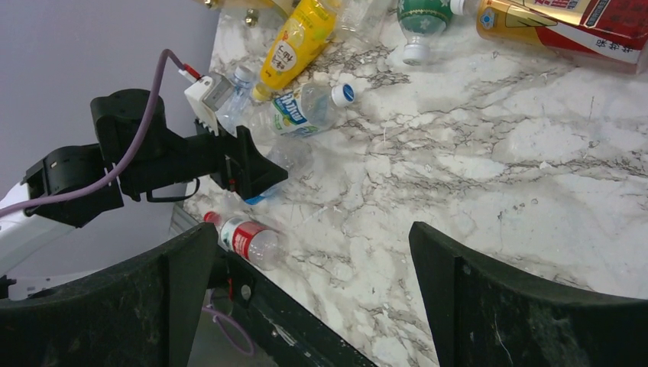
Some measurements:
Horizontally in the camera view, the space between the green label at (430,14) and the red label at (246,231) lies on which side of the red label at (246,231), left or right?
right
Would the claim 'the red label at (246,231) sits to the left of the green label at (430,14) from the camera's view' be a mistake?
no
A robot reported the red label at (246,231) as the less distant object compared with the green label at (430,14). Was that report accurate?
no
